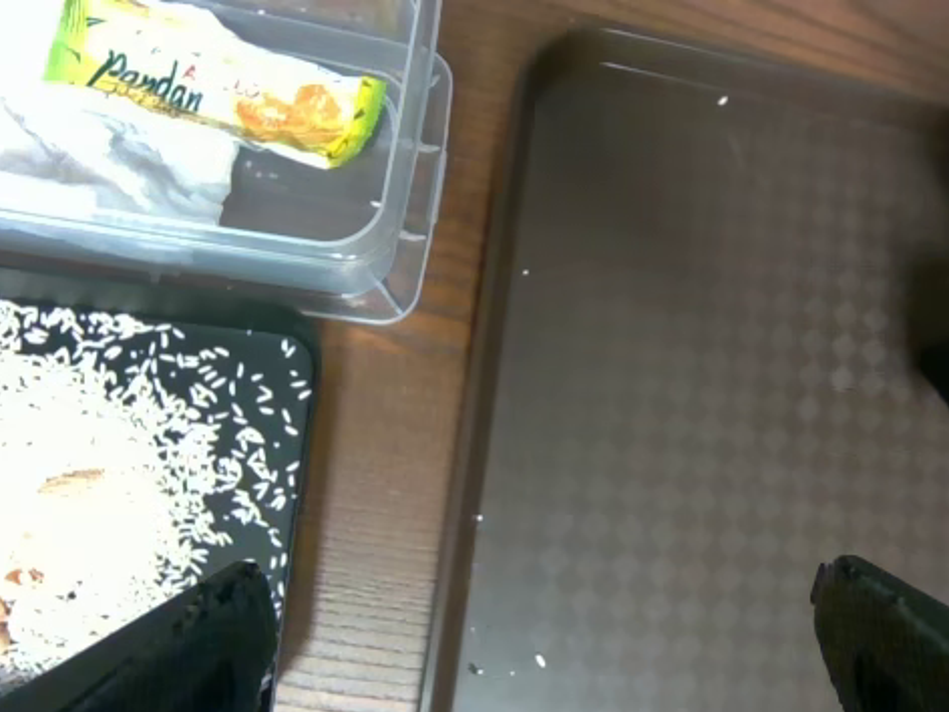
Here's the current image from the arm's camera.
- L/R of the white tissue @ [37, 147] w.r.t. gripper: Left.
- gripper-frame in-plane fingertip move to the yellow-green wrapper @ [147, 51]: Left by 6.8 in and up by 2.8 in.
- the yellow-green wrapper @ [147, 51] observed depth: 11.3 in.
